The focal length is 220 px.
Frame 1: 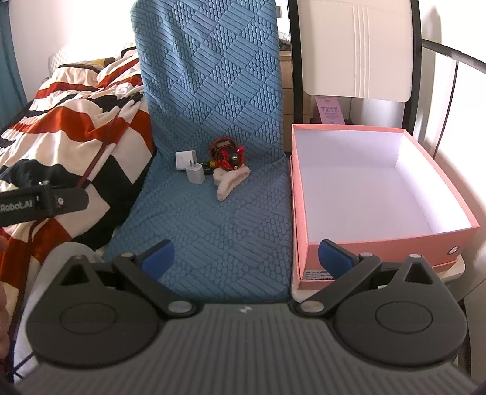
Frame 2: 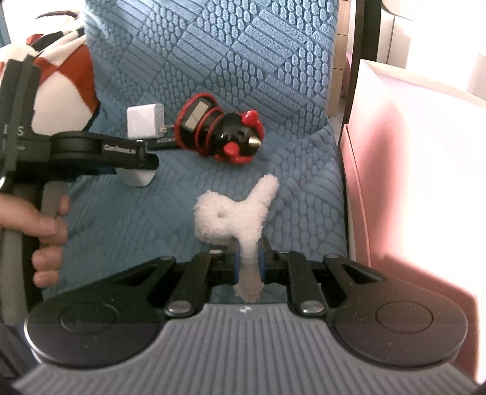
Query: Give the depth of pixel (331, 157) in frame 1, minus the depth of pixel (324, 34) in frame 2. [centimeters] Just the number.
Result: 34.7
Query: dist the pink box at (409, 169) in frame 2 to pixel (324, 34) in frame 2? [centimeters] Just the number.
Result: 18.6
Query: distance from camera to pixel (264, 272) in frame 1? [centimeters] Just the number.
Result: 35.5
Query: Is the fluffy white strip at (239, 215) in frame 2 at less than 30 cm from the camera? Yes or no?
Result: Yes
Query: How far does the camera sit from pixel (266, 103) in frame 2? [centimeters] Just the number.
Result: 27.8
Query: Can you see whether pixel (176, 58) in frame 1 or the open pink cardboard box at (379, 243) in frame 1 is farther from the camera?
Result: pixel (176, 58) in frame 1
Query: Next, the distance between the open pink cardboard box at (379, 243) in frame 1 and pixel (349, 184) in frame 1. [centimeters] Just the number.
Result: 29.5
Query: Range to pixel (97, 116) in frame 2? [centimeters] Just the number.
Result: 30.7
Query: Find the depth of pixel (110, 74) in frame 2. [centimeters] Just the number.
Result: 26.6
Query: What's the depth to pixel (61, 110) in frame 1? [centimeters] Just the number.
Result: 45.8
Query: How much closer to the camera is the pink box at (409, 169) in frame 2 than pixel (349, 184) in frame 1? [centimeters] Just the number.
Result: 39.6
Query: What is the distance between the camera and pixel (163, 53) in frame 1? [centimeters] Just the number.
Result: 46.9
